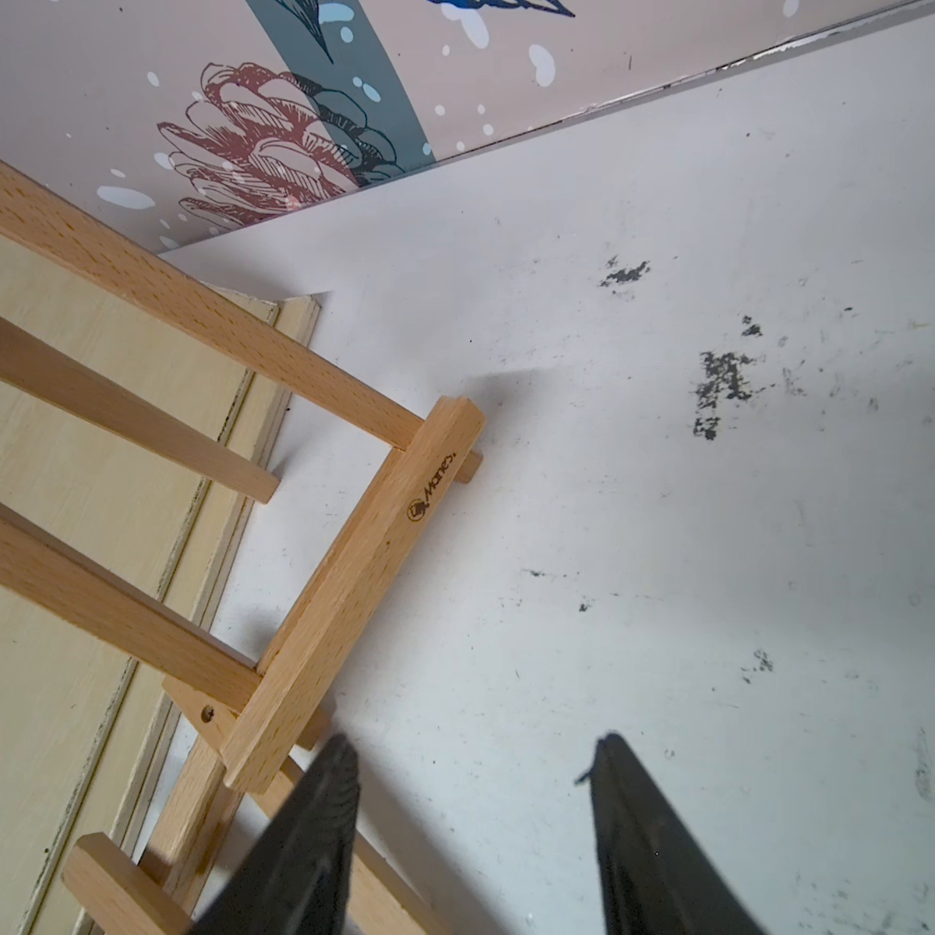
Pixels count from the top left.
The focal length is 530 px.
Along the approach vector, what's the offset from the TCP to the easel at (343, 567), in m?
0.139 m

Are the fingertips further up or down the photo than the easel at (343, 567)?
Down

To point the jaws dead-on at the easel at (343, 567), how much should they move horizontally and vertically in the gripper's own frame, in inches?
Left by 2.5 in / down by 2.6 in

